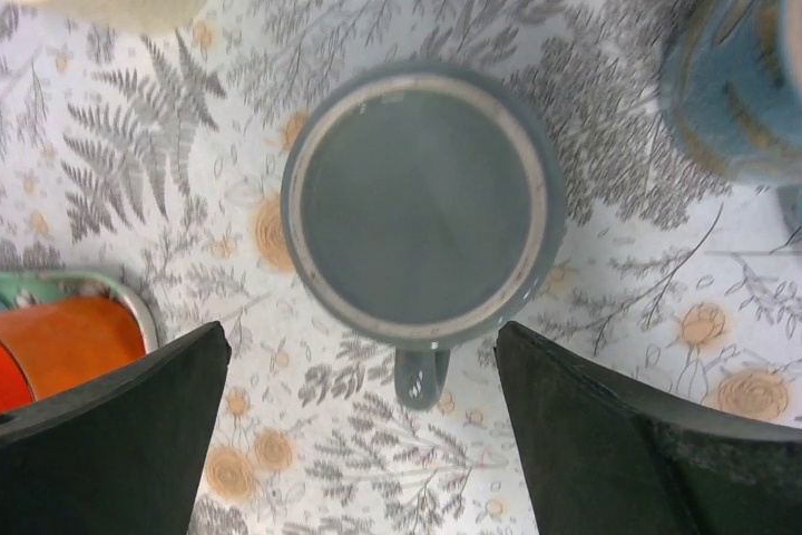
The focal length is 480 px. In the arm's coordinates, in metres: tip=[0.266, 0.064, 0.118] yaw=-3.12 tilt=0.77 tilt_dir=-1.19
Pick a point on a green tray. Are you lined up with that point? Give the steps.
Green tray: pixel (22, 289)
Spot straight below the gripper: (386, 310)
Error right in the picture ~ -0.298 m
Error up in the picture ~ -0.025 m, ignoring height (the point only appears above the landing spot because of the viewpoint)
Picture right, in the arm's axes = (cos(yaw), sin(yaw)) = (cos(-3.12), sin(-3.12)) = (-1.000, -0.022)
Picture up, in the arm's axes = (-sin(yaw), cos(yaw)) = (0.022, -1.000)
Move = error right * picture right + error up * picture up = -0.298 * (-1.000, -0.022) + (-0.025) * (0.022, -1.000) = (0.297, 0.032) m
New position = tip + move = (0.266, 0.064) + (0.297, 0.032) = (0.563, 0.096) m
Distance to move = sqrt(0.297**2 + 0.032**2) = 0.299 m
Lined up (within 0.02 m)? 0.299 >= 0.02, so no
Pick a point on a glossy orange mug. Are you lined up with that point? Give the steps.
Glossy orange mug: pixel (16, 356)
Spot straight below the gripper: (386, 310)
Error right in the picture ~ -0.192 m
Error up in the picture ~ -0.036 m
Picture right, in the arm's axes = (cos(yaw), sin(yaw)) = (cos(-3.12), sin(-3.12)) = (-1.000, -0.022)
Picture up, in the arm's axes = (-sin(yaw), cos(yaw)) = (0.022, -1.000)
Move = error right * picture right + error up * picture up = -0.192 * (-1.000, -0.022) + (-0.036) * (0.022, -1.000) = (0.191, 0.040) m
New position = tip + move = (0.266, 0.064) + (0.191, 0.040) = (0.457, 0.104) m
Distance to move = sqrt(0.191**2 + 0.040**2) = 0.195 m
Lined up (within 0.02 m)? 0.195 >= 0.02, so no
